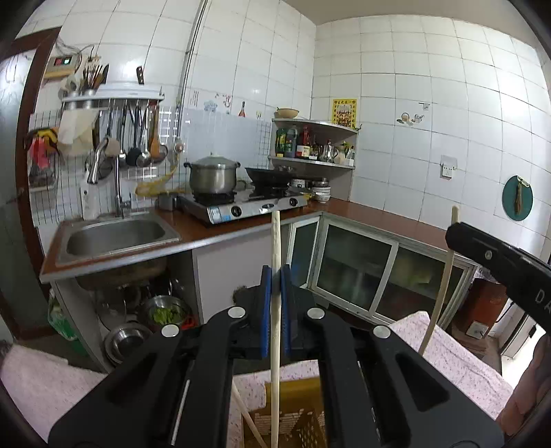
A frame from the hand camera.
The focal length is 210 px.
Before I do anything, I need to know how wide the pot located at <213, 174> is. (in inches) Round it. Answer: The pot located at <213, 174> is approximately 9 inches in width.
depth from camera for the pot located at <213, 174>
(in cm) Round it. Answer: The distance between the lens and the pot located at <213, 174> is 96 centimeters.
